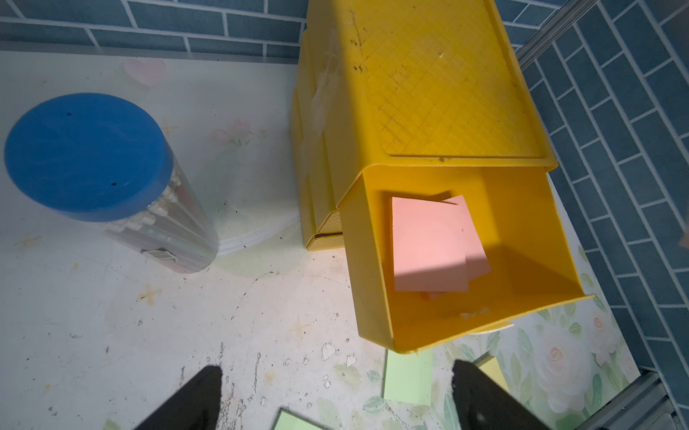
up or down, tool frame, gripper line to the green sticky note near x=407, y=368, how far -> Down: 23.9 cm.
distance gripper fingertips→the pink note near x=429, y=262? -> About 14.2 cm.
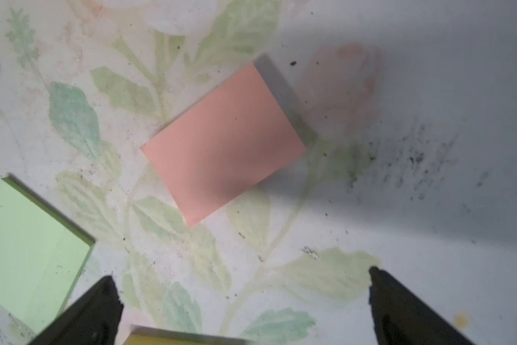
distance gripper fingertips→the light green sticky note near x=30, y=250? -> About 16.3 cm.
